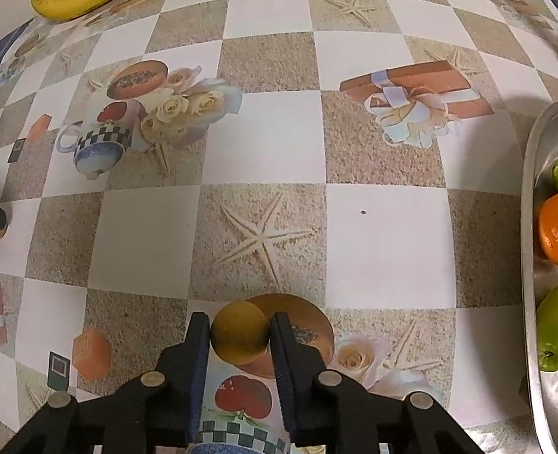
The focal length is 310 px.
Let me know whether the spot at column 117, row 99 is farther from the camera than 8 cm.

yes

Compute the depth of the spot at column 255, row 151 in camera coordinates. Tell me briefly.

16 cm.

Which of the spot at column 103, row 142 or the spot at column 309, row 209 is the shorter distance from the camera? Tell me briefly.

The spot at column 309, row 209, it seems.

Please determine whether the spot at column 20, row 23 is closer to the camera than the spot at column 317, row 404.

no

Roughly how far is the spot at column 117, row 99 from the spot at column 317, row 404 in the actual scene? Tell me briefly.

Estimated: 23 cm.

